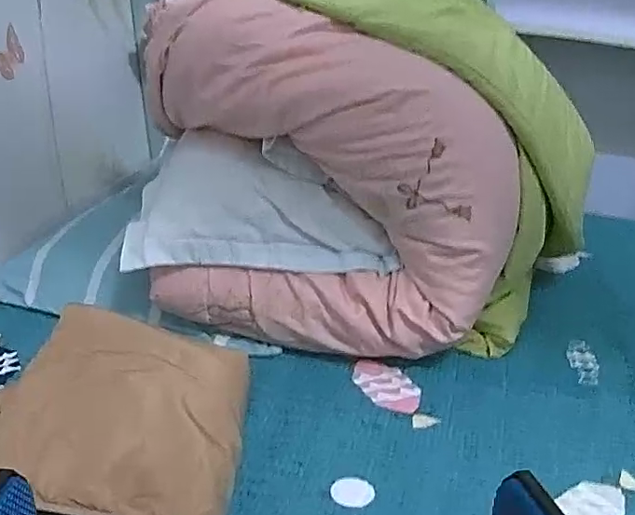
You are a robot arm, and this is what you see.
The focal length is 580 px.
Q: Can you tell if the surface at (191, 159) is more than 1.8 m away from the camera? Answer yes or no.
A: No
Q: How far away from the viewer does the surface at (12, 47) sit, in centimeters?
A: The surface at (12, 47) has a depth from the camera of 83.8 cm.
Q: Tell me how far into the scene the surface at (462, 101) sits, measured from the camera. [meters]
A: The surface at (462, 101) lies at roughly 0.659 m from the camera.
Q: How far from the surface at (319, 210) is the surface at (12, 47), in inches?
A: The segment joining the surface at (12, 47) and the surface at (319, 210) has a length of 24.0 in.
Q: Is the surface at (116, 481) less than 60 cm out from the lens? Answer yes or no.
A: Yes
